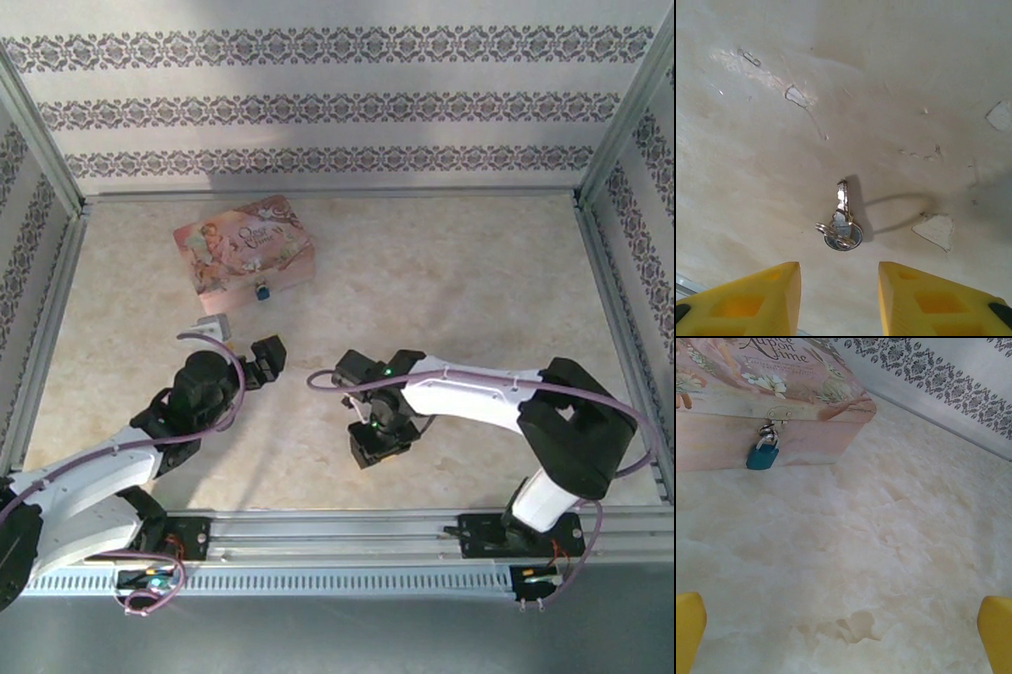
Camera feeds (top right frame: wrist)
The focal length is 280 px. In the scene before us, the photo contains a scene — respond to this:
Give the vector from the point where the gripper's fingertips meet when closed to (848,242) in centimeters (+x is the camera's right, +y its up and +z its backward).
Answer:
(0.3, 0.9, -0.7)

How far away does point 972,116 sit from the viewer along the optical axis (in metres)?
0.073

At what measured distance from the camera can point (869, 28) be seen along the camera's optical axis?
0.067 metres

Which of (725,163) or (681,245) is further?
(681,245)

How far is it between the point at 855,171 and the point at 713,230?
72 mm

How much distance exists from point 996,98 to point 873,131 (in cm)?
3.2

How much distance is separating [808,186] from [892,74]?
0.046 metres

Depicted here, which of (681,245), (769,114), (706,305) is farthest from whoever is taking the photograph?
(681,245)

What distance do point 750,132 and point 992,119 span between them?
7.1 cm

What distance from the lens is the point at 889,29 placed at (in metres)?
0.066

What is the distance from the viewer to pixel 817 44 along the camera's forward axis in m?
0.071

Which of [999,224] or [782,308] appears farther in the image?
[999,224]

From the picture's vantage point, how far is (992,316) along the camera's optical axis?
5.9cm

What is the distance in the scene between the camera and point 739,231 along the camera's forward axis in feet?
0.374

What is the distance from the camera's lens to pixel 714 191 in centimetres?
10.5

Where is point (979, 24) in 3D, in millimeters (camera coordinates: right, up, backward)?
(31, 32, -62)

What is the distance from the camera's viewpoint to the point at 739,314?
0.072m

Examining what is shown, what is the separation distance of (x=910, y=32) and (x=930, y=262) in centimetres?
7.8

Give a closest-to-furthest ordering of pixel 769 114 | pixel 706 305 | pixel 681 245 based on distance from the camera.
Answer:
pixel 706 305
pixel 769 114
pixel 681 245

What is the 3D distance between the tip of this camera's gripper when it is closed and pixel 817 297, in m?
0.044

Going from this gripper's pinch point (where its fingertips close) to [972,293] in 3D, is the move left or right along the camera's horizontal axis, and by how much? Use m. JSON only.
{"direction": "right", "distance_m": 0.034}

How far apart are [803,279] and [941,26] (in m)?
0.110

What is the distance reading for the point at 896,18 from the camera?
6.5 cm

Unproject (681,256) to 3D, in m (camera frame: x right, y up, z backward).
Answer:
(-0.080, -0.043, -0.132)

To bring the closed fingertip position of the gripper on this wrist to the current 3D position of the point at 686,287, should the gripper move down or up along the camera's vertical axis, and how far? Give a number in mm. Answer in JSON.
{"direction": "down", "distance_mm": 29}

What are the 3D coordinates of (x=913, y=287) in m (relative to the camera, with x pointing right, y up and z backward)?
(0.018, -0.031, -0.072)
